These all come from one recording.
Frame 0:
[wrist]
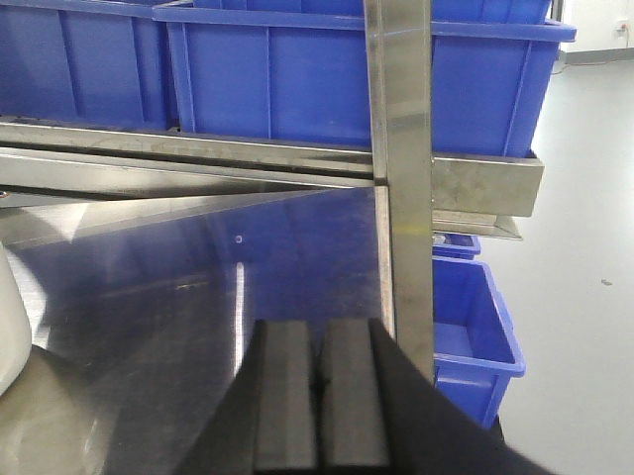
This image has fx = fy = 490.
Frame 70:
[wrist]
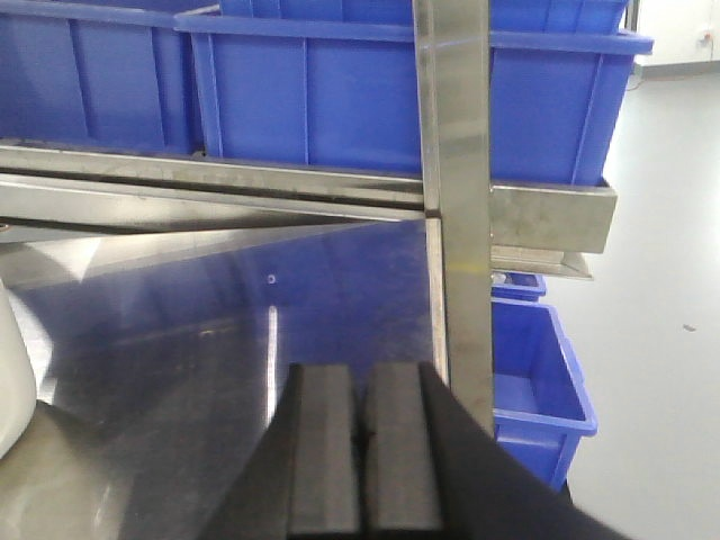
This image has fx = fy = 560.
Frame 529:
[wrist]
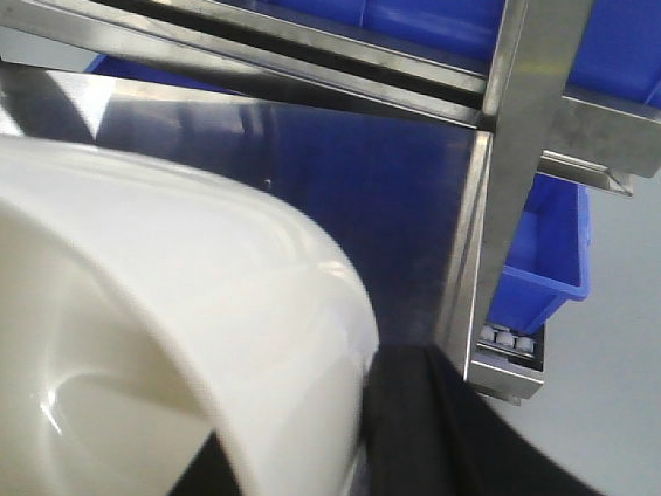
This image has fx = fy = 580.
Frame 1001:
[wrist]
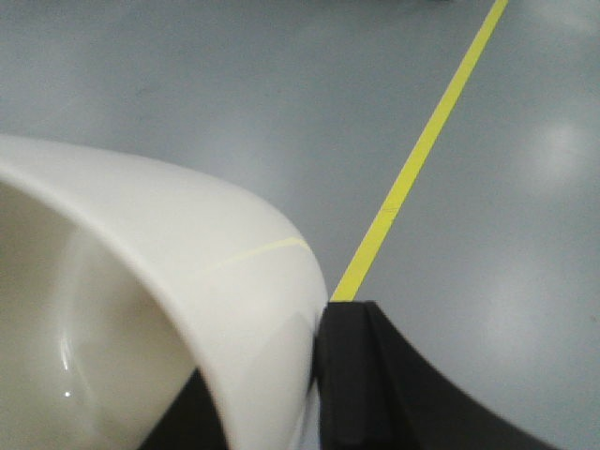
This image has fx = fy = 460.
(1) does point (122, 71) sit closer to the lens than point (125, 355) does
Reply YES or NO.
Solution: NO
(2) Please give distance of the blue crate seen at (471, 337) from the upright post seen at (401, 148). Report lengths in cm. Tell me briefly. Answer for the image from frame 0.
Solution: Just about 87.5 centimeters.
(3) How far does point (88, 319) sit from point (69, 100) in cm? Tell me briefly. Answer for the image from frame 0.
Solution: 42.1 centimeters
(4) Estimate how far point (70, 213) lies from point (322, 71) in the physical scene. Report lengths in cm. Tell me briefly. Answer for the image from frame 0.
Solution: Roughly 31.2 centimeters in a straight line.
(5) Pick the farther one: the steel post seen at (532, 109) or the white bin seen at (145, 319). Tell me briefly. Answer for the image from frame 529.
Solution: The steel post, I'd say.
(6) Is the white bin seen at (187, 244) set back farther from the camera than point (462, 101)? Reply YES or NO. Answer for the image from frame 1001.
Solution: NO
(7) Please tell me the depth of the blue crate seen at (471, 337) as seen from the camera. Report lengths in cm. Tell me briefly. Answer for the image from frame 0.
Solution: About 122.5 centimeters from the camera.
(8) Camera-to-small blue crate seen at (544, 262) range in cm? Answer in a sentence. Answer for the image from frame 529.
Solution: It's roughly 118.4 centimeters from the lens.
